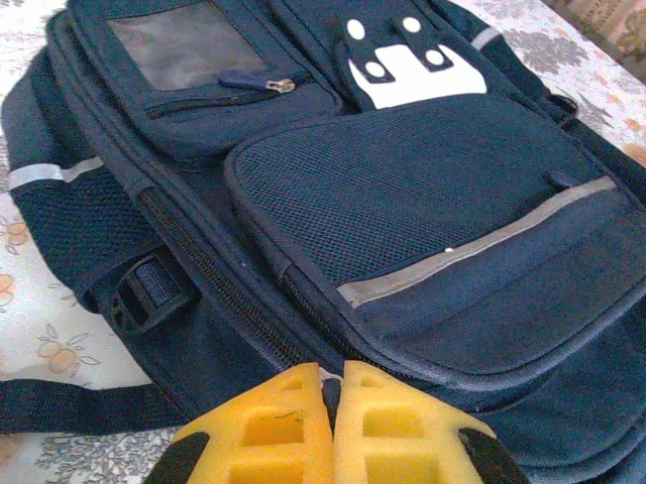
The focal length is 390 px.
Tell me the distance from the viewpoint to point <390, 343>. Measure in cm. 12.0 cm.
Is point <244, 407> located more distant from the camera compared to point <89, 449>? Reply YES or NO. NO.
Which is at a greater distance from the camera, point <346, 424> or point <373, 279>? Point <373, 279>.
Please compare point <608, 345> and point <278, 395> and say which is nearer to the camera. Point <278, 395>.
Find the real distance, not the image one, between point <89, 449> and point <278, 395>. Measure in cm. 17.2 cm.
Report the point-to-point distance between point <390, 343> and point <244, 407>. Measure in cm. 6.0 cm.
